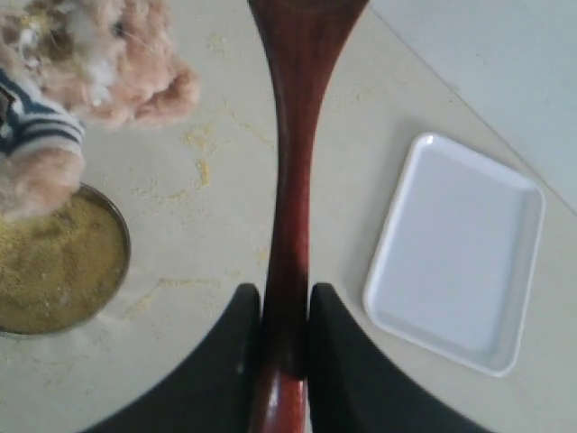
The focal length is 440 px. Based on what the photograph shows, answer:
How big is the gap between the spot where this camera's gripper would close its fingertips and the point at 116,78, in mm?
248

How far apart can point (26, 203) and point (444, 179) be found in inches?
18.35

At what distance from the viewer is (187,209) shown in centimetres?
47.9

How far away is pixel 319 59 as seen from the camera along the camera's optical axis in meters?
0.11

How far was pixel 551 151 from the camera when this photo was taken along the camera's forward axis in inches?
22.70

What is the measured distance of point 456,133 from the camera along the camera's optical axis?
1.951 feet

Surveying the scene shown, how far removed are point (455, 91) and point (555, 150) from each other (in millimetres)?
146

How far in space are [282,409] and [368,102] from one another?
516mm

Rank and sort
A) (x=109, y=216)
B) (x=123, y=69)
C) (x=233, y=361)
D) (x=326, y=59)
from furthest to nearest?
1. (x=109, y=216)
2. (x=123, y=69)
3. (x=326, y=59)
4. (x=233, y=361)

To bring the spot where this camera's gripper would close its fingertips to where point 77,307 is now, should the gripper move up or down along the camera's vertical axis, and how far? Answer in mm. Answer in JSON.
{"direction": "down", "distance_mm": 61}

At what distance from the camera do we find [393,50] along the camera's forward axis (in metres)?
0.61

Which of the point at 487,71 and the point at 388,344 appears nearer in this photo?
the point at 388,344

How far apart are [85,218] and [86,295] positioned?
0.234ft

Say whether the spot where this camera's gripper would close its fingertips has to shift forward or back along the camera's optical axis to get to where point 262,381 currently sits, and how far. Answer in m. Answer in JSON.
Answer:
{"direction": "back", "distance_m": 0.019}

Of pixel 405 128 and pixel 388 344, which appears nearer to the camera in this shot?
pixel 388 344

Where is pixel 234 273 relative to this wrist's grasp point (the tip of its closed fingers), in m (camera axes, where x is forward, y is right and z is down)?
(0.352, -0.054, 0.049)

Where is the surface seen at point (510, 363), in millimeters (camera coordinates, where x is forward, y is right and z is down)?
(511, 255, 188)

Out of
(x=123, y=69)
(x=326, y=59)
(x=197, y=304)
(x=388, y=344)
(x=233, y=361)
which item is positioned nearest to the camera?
(x=233, y=361)

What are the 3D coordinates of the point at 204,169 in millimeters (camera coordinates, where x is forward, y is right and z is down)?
(496, -91, -32)

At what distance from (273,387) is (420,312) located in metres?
0.45

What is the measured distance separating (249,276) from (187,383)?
1.335 feet

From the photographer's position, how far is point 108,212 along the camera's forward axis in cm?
41.5

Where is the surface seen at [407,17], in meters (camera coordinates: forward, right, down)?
(0.593, 0.161, -0.238)

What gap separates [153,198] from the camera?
473 millimetres

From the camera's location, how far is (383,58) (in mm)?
601

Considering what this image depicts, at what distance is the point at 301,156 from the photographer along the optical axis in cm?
10.8
